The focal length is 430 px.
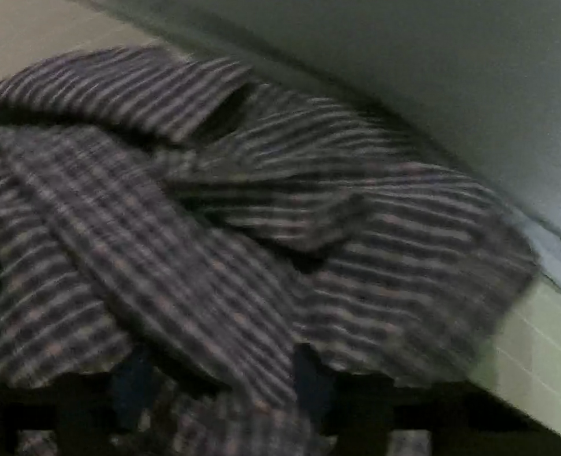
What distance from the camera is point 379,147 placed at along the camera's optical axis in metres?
0.316

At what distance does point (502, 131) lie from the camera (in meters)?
0.299

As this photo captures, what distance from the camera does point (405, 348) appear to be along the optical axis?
191mm

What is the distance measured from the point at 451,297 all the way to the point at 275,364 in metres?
0.089

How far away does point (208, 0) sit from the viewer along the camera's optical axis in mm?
326

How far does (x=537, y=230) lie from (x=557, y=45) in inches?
6.96

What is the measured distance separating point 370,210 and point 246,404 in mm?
115

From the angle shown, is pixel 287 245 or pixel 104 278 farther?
pixel 287 245

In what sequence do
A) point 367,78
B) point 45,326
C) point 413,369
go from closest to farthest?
point 45,326 < point 413,369 < point 367,78

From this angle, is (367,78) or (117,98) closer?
(117,98)

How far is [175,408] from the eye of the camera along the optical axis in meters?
0.164

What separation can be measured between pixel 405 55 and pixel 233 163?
0.157m

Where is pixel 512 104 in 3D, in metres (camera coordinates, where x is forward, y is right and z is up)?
(0.278, 0.173, 0.091)

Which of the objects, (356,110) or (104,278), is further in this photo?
(356,110)

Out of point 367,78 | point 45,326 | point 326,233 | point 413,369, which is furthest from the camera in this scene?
point 367,78

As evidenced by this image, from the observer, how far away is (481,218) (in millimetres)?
206

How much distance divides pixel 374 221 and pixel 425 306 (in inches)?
1.98

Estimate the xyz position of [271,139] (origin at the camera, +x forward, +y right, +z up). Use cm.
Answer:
(27.8, -0.5, 5.8)

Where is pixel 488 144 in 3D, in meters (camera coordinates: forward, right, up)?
(0.315, 0.169, 0.068)

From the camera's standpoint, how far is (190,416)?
163 millimetres

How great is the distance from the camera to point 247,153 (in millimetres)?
262

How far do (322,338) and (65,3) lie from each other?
0.418 metres

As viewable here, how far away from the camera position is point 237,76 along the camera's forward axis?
28.6 centimetres
